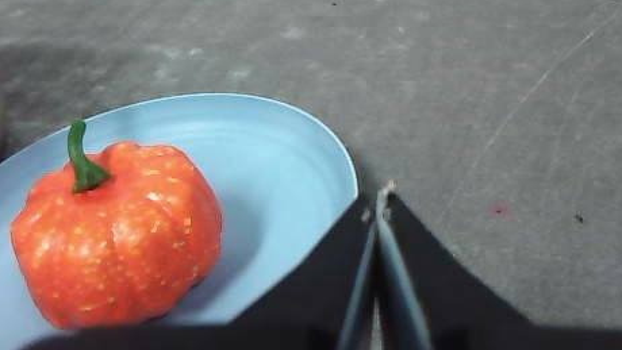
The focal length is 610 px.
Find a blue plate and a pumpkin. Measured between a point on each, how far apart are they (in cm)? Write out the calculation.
Blue plate: at (273, 153), depth ≈ 33.7 cm
Pumpkin: at (118, 234), depth ≈ 23.0 cm
Offset across the image ≈ 4.5 cm
Depth offset = 33.7 − 23.0 = 10.7 cm
Total distance = √(offset across the image² + depth offset²) = √(4.5² + 10.7²) = 11.6 cm
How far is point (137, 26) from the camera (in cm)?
50.9
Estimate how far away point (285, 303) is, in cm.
8.3
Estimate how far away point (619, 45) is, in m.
0.412
